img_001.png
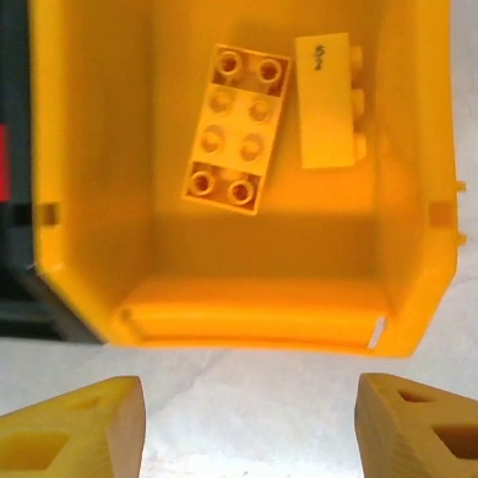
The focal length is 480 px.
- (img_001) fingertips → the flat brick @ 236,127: 120 millimetres
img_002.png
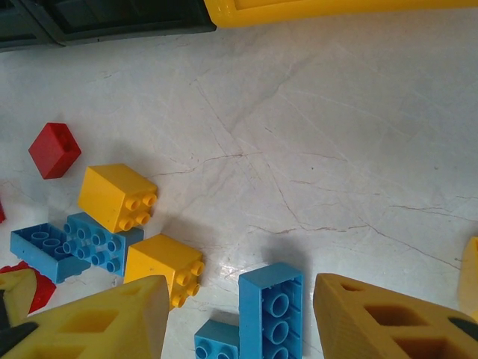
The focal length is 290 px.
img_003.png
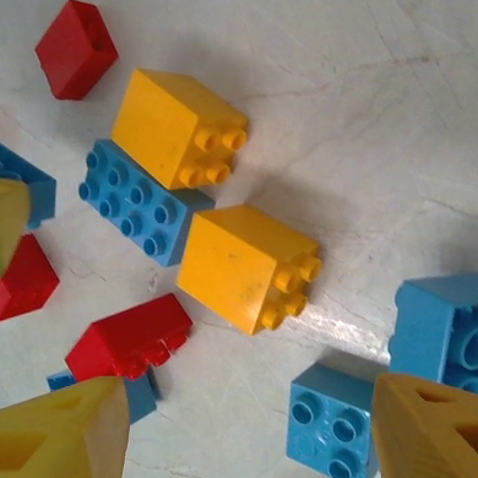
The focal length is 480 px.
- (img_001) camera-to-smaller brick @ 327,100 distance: 173 millimetres
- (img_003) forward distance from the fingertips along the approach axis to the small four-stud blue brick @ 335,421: 50 millimetres
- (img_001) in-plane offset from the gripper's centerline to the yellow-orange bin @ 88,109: 52 millimetres left / 35 millimetres up
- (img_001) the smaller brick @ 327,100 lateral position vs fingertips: 29 millimetres right
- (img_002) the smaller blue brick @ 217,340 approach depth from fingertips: 53 millimetres
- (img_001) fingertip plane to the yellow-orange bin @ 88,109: 90 millimetres
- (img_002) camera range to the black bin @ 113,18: 168 millimetres
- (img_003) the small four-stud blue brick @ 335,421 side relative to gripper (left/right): Right
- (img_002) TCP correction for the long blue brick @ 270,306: 17 millimetres right / 55 millimetres down
